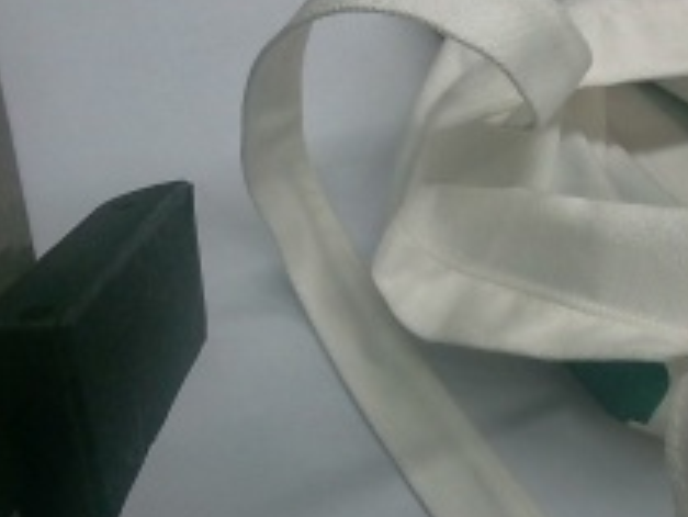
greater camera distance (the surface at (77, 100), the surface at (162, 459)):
surface at (77, 100)
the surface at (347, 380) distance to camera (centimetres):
21.2
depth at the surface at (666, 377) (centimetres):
17.3
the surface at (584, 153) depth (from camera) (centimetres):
22.7
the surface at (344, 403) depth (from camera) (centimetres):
20.8
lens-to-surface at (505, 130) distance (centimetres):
19.6
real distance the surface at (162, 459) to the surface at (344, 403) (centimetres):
5.1
